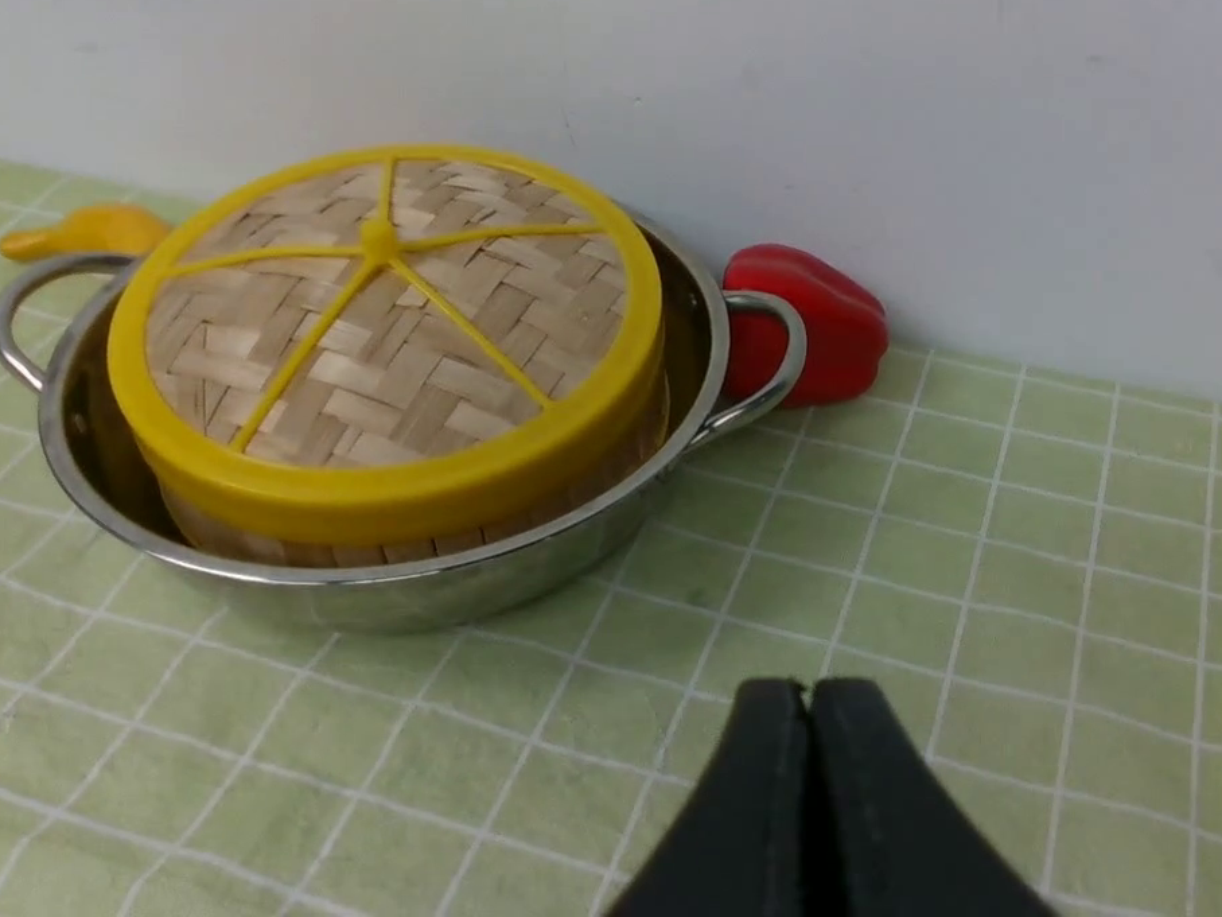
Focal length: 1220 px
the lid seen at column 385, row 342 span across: 8 inches
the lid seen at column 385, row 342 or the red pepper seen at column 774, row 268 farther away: The red pepper
